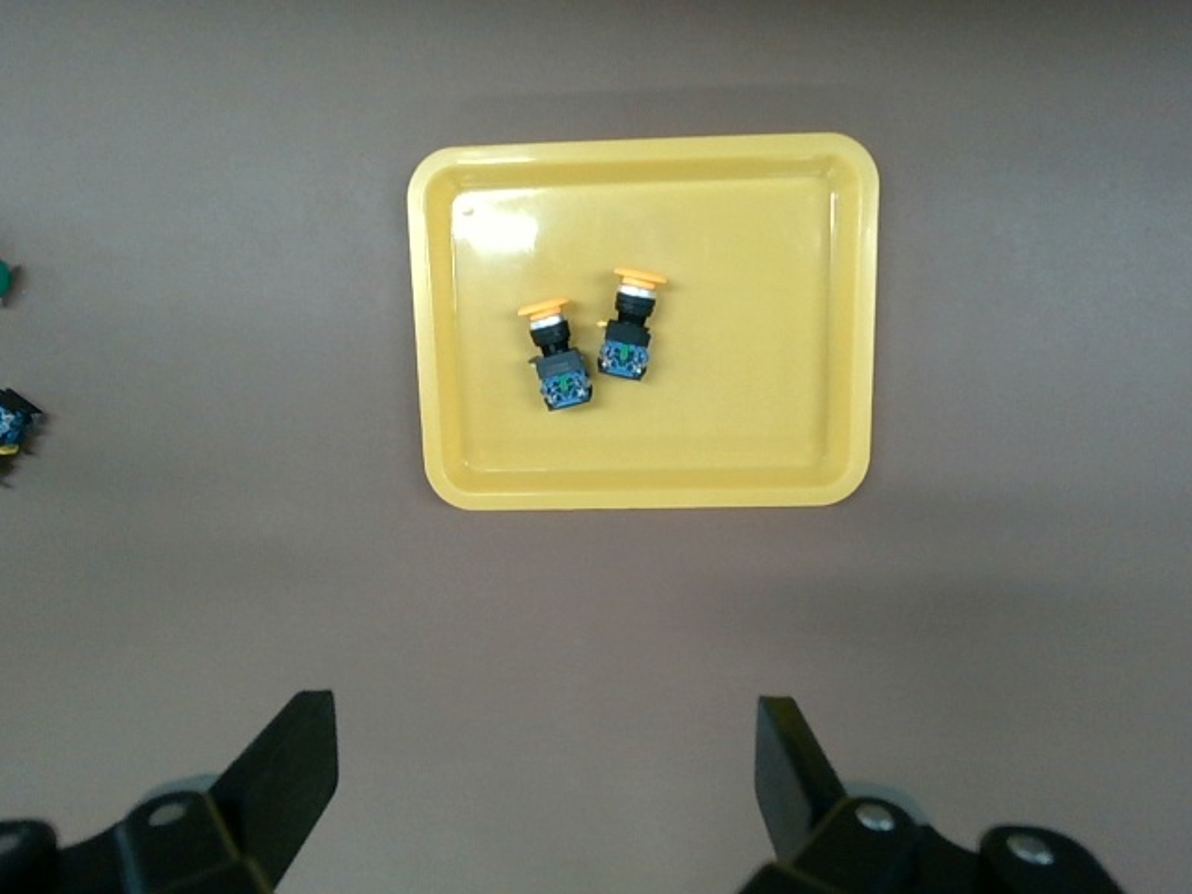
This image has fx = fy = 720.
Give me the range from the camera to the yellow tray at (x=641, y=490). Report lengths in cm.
55 centimeters

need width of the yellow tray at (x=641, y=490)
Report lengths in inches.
13 inches

